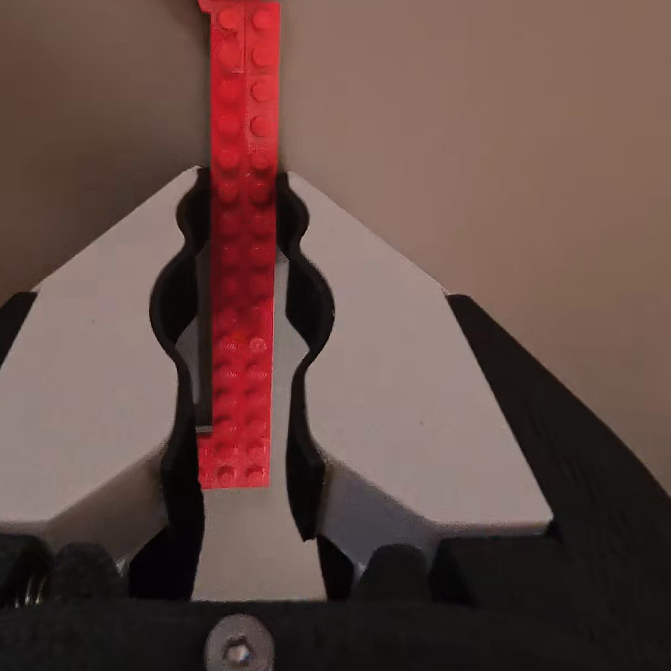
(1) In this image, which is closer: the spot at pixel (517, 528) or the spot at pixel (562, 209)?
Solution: the spot at pixel (517, 528)
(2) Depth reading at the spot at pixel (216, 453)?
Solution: 170 mm
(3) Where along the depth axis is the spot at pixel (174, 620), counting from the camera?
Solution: 56 mm
